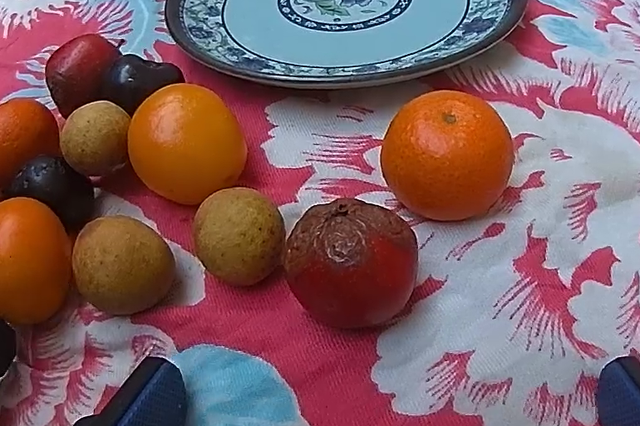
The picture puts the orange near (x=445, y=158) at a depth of 12.1 centimeters.
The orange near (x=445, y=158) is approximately 3.3 centimeters in width.
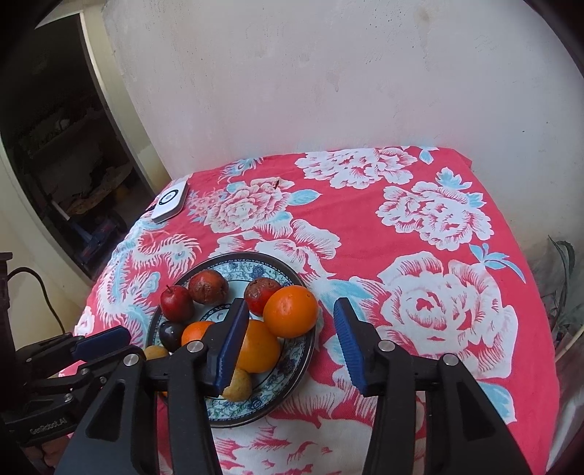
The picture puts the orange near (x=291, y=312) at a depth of 12.2 centimeters.
